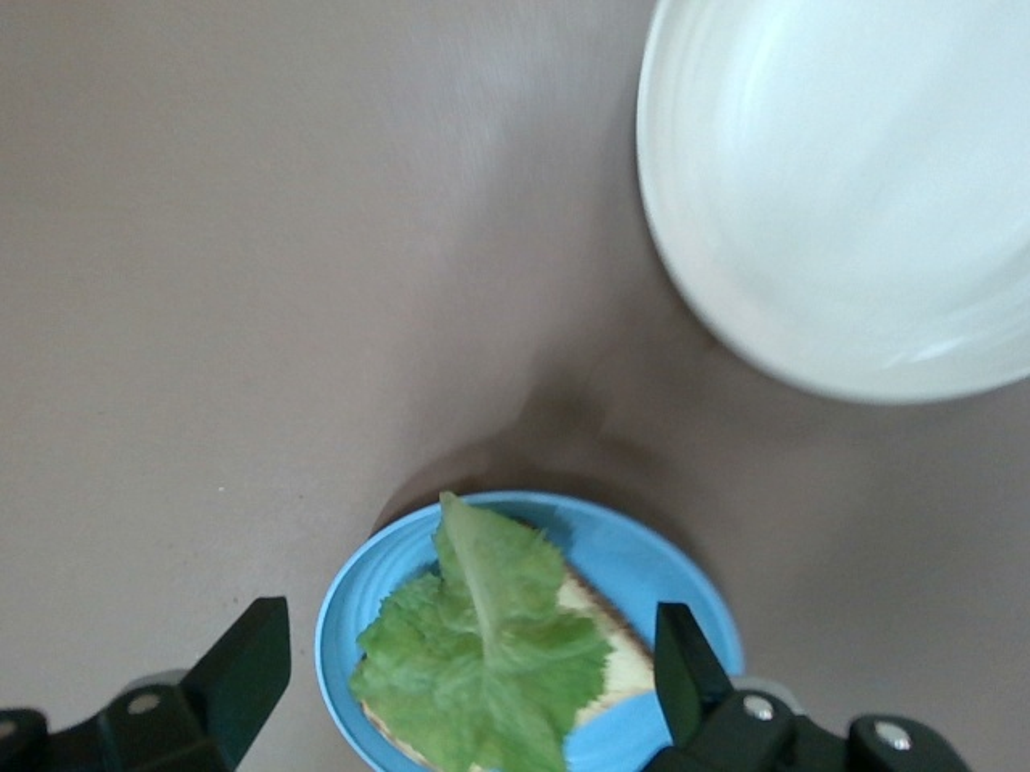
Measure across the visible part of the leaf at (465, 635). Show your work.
Actual size ≈ 10.4 cm
Opposite edges: (392, 593), (584, 705)
Apparent size = √((584 - 392)² + (705 - 593)²) = 222 px
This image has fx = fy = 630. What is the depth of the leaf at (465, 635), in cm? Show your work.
Depth = focal length × actual size / apparent size = 630 × 10.4 / 222 = 29.5 cm
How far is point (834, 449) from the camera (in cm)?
26.7
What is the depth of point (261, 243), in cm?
26.0
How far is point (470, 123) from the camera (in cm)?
23.7
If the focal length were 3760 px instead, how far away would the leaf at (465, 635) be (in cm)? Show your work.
Depth = focal length × actual size / apparent size = 3760 × 10.4 / 222 = 176.1 cm
